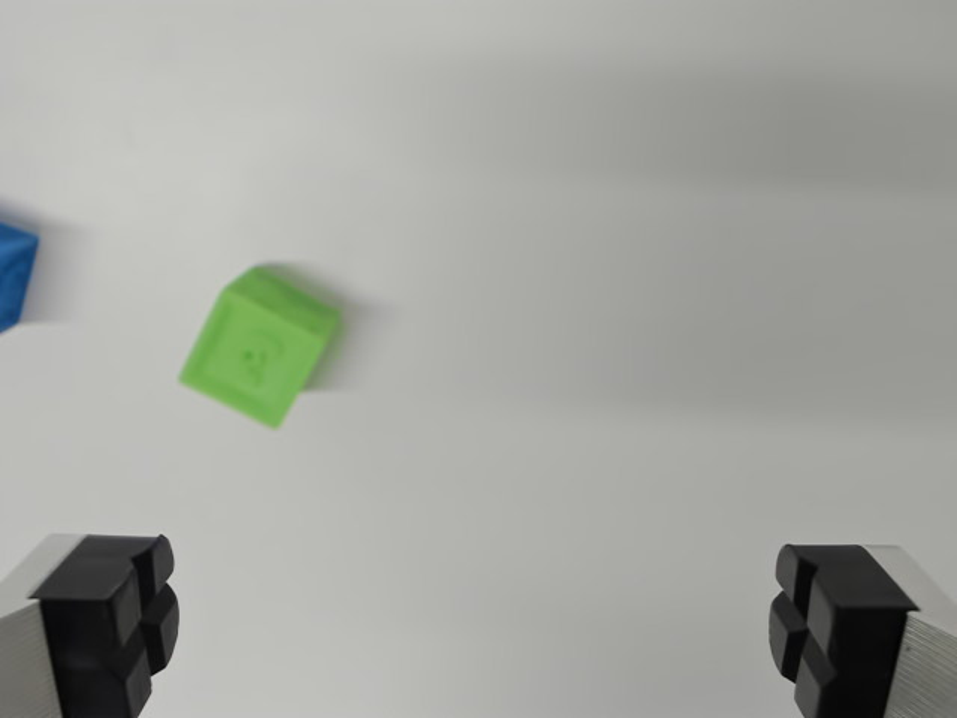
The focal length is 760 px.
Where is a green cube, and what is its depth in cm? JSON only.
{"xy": [260, 347], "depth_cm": 37.4}
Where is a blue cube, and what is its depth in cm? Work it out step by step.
Pixel: (15, 274)
Edges: (19, 229), (19, 319)
Span in pixels = 319 - 229 = 90 px
Actual span ≈ 5.0 cm
Depth = focal length × actual span / span in pixels = 760 × 5.0 / 90 = 42.2 cm
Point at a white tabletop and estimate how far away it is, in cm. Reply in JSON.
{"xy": [628, 299], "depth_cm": 42.3}
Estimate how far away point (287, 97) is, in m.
0.38
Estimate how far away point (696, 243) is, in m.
0.41
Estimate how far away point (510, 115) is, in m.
0.39
